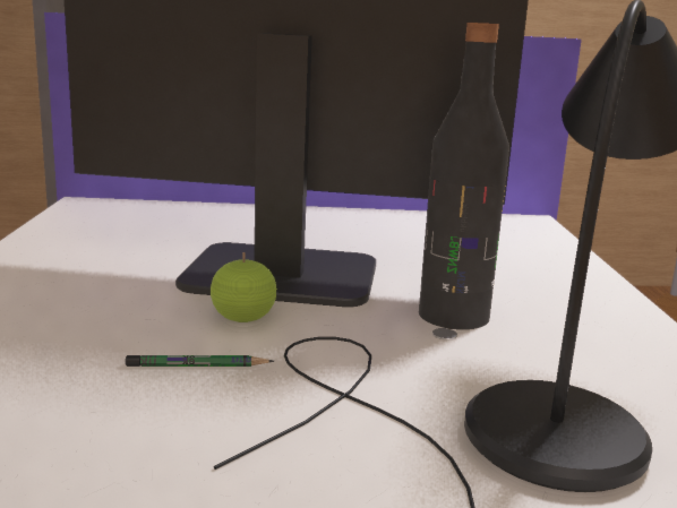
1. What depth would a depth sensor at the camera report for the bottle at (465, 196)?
It's about 69.6 cm away.
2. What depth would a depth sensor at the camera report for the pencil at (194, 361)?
It's about 63.1 cm away.
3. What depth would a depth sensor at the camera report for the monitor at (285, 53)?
It's about 76.0 cm away.
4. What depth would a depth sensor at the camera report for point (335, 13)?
It's about 76.7 cm away.
